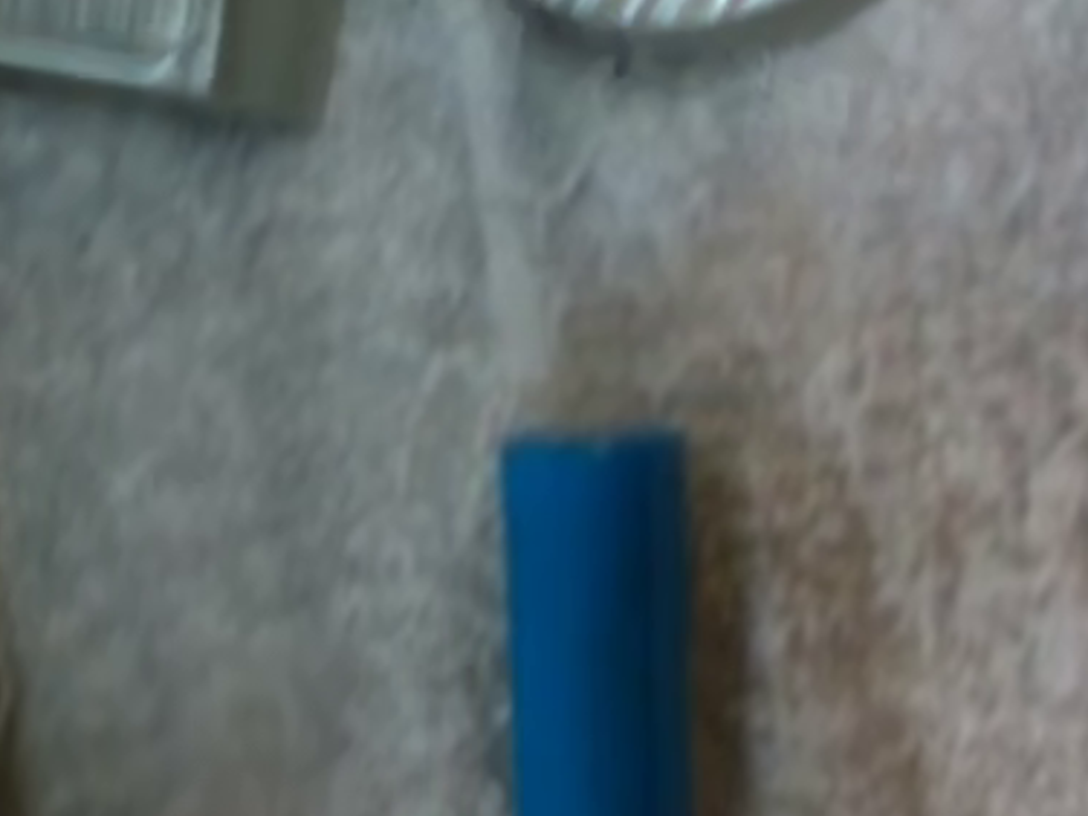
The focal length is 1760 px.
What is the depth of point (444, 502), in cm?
18.7
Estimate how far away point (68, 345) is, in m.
0.198
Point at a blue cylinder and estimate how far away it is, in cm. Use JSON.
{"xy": [597, 507], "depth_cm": 16.7}
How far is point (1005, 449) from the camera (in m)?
0.168
